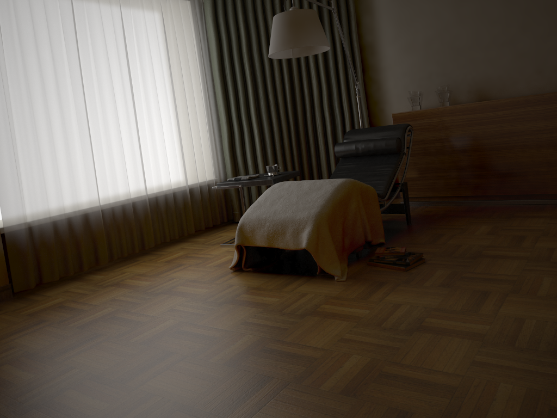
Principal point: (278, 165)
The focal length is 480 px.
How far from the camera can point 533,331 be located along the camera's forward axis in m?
1.83

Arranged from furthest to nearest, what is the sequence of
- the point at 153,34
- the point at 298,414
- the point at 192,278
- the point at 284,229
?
the point at 153,34 → the point at 192,278 → the point at 284,229 → the point at 298,414

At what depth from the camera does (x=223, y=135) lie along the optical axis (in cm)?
478

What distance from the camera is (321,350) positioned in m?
1.90

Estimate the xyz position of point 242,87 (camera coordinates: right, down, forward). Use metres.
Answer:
(-0.36, -0.77, 4.73)

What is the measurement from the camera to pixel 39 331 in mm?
2508

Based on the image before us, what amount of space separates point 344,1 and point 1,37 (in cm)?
314

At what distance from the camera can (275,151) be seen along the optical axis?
191 inches

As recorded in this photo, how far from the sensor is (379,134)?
4.05 meters

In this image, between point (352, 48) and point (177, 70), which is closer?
point (177, 70)

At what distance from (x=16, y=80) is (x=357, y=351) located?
279 centimetres

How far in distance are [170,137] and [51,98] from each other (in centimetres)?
110

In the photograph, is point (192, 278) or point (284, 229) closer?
point (284, 229)

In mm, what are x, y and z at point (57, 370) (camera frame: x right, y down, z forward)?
(-930, 862, 2025)

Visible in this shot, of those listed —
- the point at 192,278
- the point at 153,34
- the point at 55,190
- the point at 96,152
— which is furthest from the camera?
the point at 153,34

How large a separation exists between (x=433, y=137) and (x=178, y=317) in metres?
2.90

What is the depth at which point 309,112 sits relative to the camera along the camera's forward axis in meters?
4.92

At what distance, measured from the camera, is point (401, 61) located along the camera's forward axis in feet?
16.1

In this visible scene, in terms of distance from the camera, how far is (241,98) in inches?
186

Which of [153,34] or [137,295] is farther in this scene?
[153,34]

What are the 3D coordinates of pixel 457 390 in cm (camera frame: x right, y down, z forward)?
(56, 71, 151)

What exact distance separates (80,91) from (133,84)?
0.52 meters

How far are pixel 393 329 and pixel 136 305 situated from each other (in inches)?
58.2
